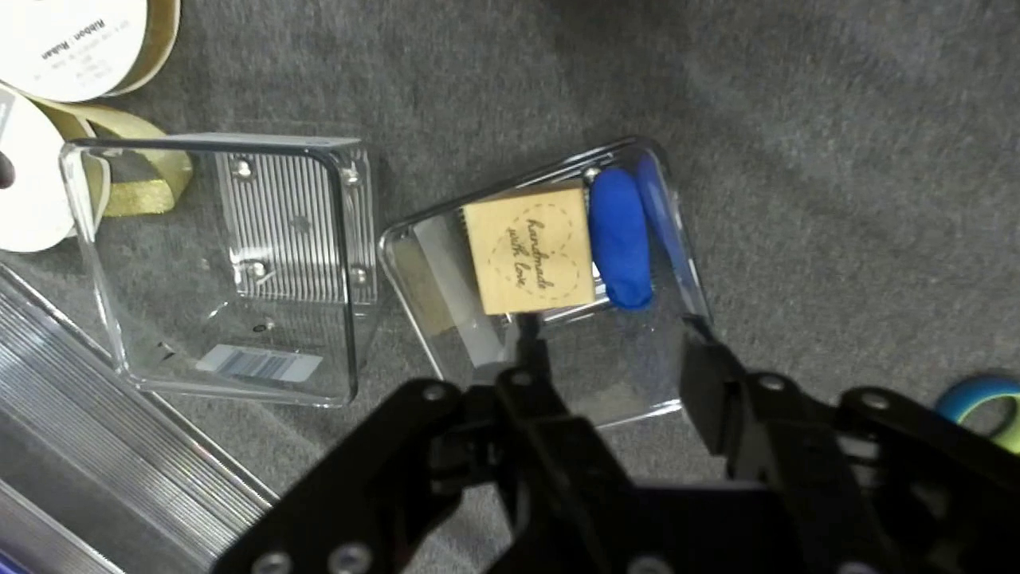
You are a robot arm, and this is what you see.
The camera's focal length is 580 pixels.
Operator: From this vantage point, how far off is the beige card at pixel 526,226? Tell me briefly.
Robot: In camera coordinates, the beige card at pixel 526,226 has a depth of 0.250 metres.
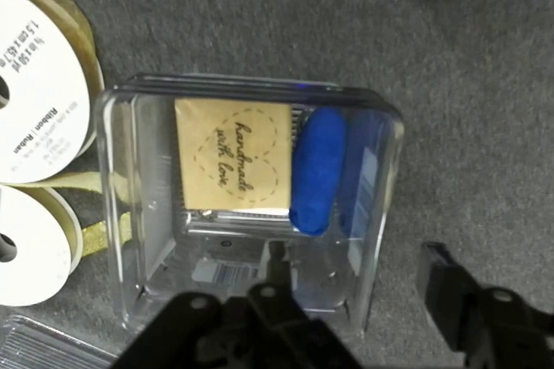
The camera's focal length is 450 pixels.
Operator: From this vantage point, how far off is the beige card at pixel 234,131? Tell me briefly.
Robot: In camera coordinates, the beige card at pixel 234,131 has a depth of 0.194 metres.
